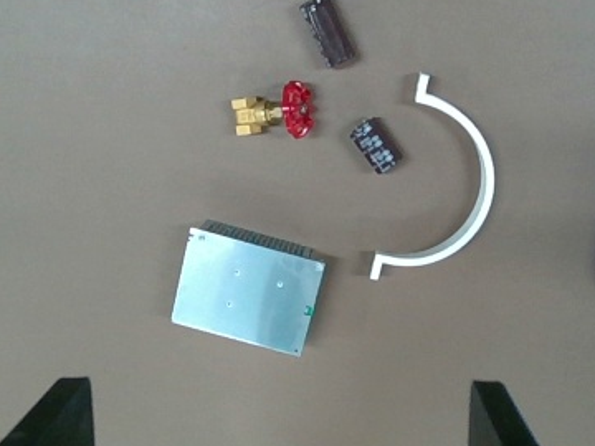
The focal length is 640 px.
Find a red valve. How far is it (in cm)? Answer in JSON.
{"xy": [299, 108], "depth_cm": 57.3}
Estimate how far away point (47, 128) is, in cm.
62.8
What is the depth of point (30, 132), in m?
0.630
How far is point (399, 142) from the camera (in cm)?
60.8
